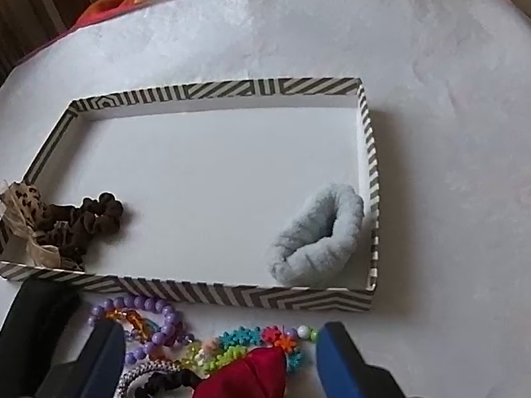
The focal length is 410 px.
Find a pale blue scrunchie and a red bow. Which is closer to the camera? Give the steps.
Pale blue scrunchie: pixel (314, 248), depth ≈ 25.0 cm
Red bow: pixel (240, 395), depth ≈ 22.1 cm
Depths: 22.1 < 25.0
Closer to the camera: red bow
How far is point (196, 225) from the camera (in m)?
0.337
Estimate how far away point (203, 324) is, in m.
0.283
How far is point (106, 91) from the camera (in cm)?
49.4
